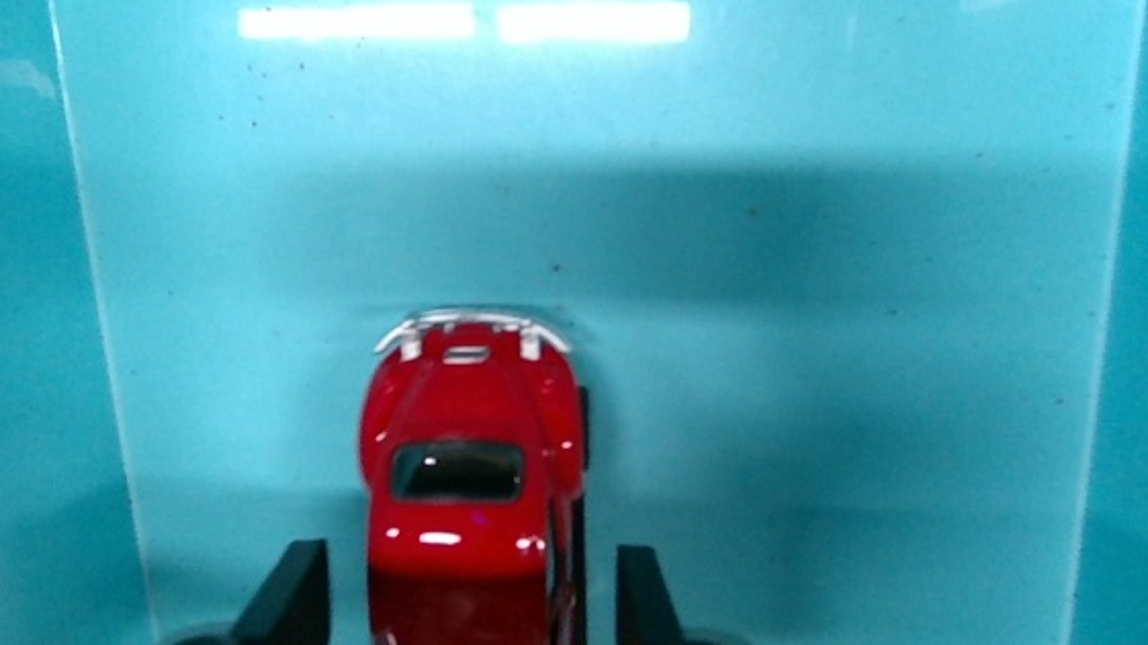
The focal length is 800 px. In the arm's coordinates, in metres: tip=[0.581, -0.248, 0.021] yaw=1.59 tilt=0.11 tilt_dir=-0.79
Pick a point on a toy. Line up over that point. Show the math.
Toy: pixel (475, 523)
Going straight down, the gripper lands at: (476, 586)
Offset right in the picture ≈ 0.002 m
Offset up in the picture ≈ 0.024 m
Picture right, in the arm's axes = (cos(yaw), sin(yaw)) = (cos(1.59), sin(1.59)) = (-0.019, 1.000)
Picture up, in the arm's axes = (-sin(yaw), cos(yaw)) = (-1.000, -0.019)
Move = offset right · picture right + offset up · picture up = 0.002 · (-0.019, 1.000) + 0.024 · (-1.000, -0.019) = (-0.024, 0.002) m
Goal = tip + move = (0.581, -0.248) + (-0.024, 0.002) = (0.557, -0.246) m
Distance to move = √((-0.024)² + 0.002²) = 0.024 m
Lined up before moving (within 0.02 m)? 0.024 ≥ 0.02, so no
